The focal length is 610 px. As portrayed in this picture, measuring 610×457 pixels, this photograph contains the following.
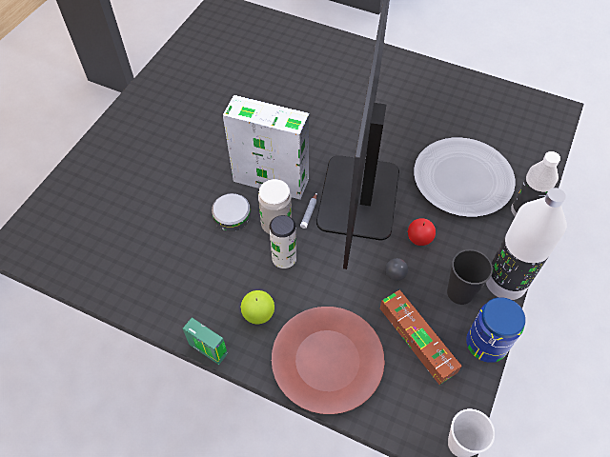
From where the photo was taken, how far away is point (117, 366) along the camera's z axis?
215.7cm

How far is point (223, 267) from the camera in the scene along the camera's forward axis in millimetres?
1316

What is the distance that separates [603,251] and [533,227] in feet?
5.10

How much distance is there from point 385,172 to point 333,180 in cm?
12.7

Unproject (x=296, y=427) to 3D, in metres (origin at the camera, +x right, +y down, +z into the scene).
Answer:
(-0.027, 0.668, 2.039)

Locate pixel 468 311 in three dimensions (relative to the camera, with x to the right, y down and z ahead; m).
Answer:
(0.337, 0.172, 1.258)

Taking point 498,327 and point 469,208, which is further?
point 469,208

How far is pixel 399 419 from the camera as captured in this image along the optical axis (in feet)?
3.73

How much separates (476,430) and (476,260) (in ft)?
1.08

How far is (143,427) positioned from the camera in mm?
2039

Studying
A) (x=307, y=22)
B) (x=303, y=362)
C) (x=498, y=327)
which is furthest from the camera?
(x=307, y=22)

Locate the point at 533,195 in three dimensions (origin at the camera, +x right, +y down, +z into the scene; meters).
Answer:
(0.488, -0.070, 1.304)

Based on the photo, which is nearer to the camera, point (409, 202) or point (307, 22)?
point (409, 202)

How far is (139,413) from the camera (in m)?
2.06

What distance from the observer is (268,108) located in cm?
126.4

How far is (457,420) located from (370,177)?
520 millimetres

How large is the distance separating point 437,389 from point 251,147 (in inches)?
24.62

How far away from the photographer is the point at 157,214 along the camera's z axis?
1391 mm

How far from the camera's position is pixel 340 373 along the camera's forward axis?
3.876 feet

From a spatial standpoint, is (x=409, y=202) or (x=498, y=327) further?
(x=409, y=202)

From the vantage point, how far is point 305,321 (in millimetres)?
1232

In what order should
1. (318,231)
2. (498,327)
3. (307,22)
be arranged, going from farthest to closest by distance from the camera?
(307,22)
(318,231)
(498,327)

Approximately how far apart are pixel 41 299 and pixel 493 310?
5.876 ft
